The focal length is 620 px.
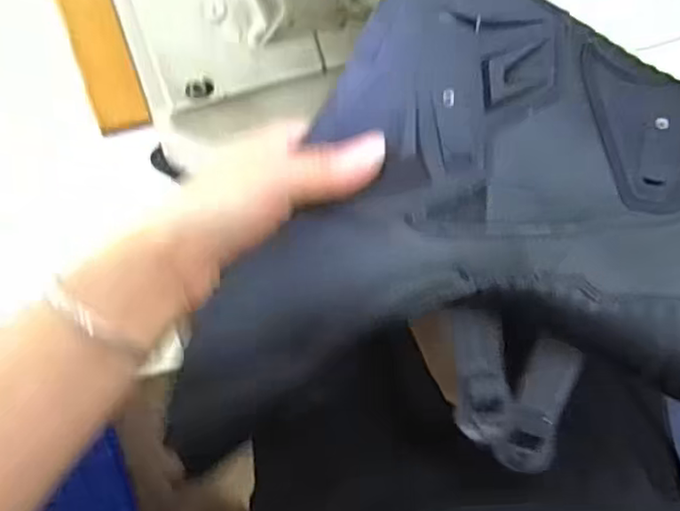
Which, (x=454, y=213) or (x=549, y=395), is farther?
(x=549, y=395)

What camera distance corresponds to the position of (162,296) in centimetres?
32.0

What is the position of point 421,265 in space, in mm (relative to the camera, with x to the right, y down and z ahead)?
(42, 6, 317)

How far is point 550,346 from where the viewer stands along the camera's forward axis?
1.177 feet

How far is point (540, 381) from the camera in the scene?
1.183 feet

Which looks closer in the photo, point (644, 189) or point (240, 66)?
point (644, 189)

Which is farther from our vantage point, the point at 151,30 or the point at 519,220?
the point at 151,30

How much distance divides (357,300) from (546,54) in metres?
0.159

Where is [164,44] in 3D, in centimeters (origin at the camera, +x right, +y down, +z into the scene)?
(-10.5, -12.8, 42.3)

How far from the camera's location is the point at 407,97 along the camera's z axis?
315mm

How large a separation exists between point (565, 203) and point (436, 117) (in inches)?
3.11

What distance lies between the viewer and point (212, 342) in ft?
1.039

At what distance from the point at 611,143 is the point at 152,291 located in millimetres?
240

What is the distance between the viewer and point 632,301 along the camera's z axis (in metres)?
0.305

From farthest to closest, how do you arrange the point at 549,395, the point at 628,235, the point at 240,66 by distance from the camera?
the point at 240,66 → the point at 549,395 → the point at 628,235

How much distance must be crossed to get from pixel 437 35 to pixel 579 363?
20.1 centimetres

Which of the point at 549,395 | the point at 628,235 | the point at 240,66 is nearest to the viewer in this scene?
the point at 628,235

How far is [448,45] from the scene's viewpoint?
31.8 cm

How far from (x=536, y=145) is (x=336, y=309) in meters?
0.133

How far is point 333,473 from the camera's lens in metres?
0.491

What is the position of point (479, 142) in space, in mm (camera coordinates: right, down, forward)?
(72, -57, 318)

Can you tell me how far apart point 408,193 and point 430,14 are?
0.087 meters

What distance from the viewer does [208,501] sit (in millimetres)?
1143
